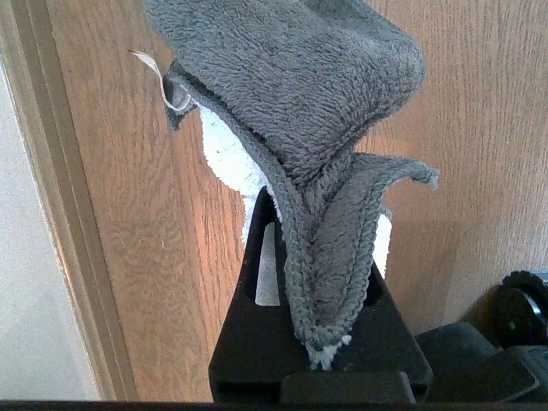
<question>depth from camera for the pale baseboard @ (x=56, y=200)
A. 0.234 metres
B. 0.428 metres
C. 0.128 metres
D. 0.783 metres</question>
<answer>B.</answer>
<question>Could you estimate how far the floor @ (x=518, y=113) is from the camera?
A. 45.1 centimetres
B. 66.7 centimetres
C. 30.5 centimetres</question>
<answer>A.</answer>
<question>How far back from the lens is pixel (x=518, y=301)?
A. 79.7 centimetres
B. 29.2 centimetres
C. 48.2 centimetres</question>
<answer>C.</answer>
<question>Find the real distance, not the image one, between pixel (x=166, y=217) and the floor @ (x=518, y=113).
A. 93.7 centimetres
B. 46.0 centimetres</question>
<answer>B.</answer>
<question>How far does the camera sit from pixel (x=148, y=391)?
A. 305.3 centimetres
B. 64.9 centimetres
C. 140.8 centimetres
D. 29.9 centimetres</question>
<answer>B.</answer>
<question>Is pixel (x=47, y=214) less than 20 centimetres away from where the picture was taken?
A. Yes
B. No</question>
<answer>B.</answer>
